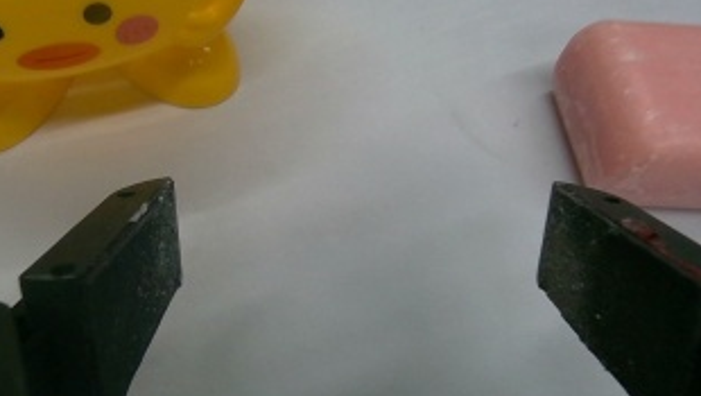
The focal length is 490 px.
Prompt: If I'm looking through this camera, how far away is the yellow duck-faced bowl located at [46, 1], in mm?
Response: 88 mm

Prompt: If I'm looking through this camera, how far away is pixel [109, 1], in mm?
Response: 94 mm

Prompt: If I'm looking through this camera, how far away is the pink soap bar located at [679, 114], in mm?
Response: 130 mm

